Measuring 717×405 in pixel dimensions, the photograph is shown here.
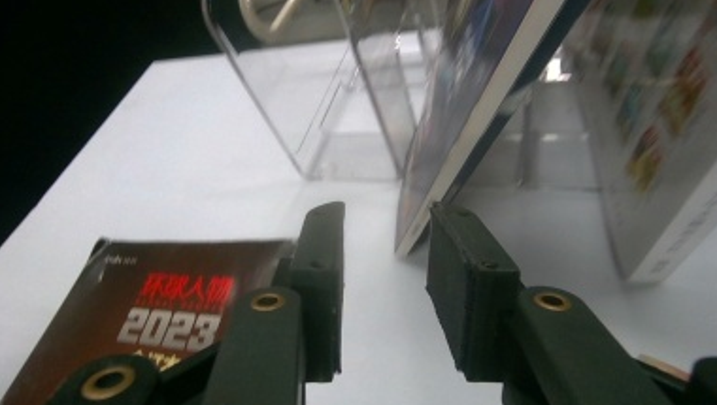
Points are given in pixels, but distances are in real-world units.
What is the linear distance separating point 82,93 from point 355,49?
1359 mm

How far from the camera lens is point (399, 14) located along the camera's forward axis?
25.5cm

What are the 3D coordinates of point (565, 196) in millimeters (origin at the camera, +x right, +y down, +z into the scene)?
(121, -3, 241)

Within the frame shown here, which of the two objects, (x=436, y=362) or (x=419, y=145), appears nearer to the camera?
(x=436, y=362)

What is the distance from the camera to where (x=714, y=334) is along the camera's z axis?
0.180 metres

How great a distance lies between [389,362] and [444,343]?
1.19 inches

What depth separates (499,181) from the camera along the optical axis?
0.257 metres

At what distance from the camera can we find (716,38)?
0.143 meters

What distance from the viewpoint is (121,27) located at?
1321 mm

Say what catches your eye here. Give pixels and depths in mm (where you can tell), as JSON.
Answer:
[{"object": "clear acrylic holder", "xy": [329, 104]}, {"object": "white-spined book", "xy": [668, 140], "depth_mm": 165}]

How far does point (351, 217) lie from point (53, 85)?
1285 millimetres

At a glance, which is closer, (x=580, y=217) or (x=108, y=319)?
(x=580, y=217)

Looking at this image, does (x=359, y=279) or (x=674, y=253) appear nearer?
(x=674, y=253)

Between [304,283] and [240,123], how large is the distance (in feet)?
1.133

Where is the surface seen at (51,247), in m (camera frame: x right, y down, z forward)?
(-0.278, 0.041, 0.363)

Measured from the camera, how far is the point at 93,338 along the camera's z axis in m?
0.281

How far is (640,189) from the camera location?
7.32 inches

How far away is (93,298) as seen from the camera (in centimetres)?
30.4
